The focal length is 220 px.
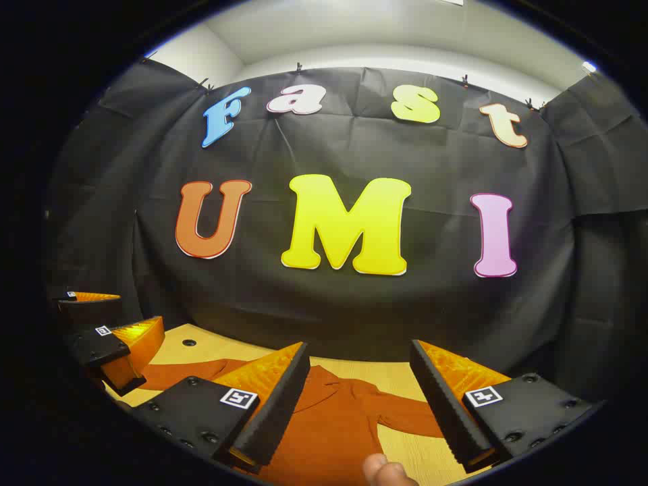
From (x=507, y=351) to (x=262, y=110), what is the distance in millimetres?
1478

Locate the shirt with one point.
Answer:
[332,426]

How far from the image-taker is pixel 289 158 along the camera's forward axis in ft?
2.262

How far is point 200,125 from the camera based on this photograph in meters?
0.791

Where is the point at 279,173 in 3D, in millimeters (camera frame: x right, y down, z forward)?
(-155, -264, 686)

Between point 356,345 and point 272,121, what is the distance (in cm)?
97.7

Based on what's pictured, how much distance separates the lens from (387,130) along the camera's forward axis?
66.5 cm

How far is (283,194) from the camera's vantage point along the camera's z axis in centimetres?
67.6

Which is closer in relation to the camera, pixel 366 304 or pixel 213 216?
pixel 366 304

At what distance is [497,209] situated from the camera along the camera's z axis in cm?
56.0

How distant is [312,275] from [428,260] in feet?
1.152

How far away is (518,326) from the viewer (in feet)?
1.607

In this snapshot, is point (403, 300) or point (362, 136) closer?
point (403, 300)

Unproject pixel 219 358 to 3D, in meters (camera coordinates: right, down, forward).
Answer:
(-0.357, 0.406, 0.542)

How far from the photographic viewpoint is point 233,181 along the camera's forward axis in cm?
70.5

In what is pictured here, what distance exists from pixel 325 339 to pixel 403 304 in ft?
0.925

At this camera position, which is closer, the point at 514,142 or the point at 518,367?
the point at 518,367

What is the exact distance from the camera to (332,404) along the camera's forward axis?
0.359 meters
